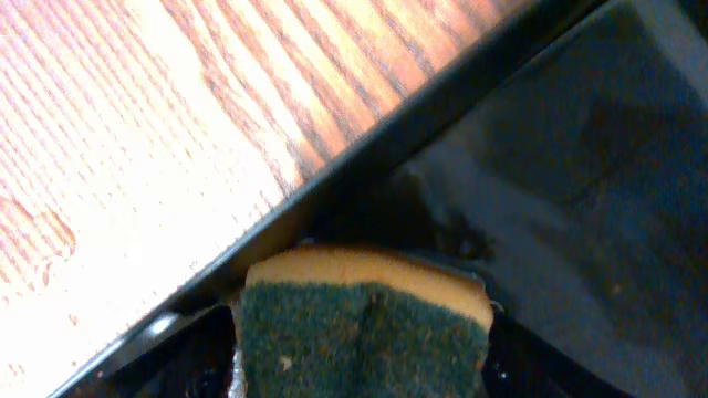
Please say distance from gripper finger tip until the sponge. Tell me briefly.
The separation between the fingertips and the sponge measures 2.3 cm.
